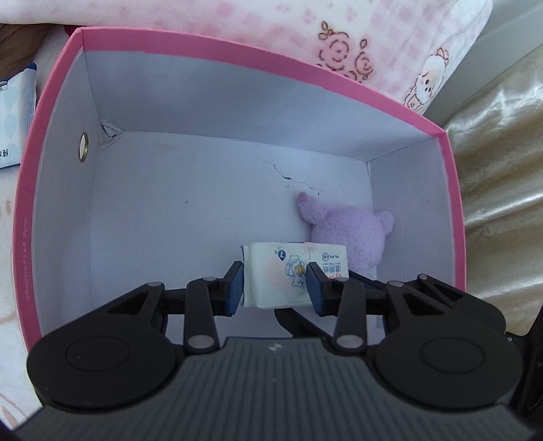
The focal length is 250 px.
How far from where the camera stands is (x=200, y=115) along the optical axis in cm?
16.6

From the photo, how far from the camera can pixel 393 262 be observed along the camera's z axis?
24.6 centimetres

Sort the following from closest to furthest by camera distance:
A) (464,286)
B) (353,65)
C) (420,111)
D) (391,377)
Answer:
(391,377)
(464,286)
(353,65)
(420,111)

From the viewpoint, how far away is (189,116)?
16.5 cm

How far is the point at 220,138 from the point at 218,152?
14mm

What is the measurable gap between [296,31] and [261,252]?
0.640ft

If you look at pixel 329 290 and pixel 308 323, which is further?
pixel 308 323

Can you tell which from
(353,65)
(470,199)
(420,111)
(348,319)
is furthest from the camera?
(470,199)

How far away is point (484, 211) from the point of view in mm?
428

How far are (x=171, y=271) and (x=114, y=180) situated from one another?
0.081 metres

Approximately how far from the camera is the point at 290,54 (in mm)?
210

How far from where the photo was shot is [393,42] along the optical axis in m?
0.215

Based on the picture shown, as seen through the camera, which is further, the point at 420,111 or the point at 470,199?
the point at 470,199

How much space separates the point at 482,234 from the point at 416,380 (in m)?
0.639

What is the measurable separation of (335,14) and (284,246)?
0.216m

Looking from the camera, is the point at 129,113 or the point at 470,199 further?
the point at 470,199

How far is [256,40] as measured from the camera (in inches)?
7.43

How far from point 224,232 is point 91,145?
0.121 meters

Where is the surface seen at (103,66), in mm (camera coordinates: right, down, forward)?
(-88, -73, 93)

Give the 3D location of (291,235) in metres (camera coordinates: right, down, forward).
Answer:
(0.015, 0.023, 0.221)

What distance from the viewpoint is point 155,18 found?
5.40 inches

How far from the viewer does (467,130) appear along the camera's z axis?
41.1cm

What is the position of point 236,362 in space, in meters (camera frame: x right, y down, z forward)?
(-0.009, 0.036, 0.052)
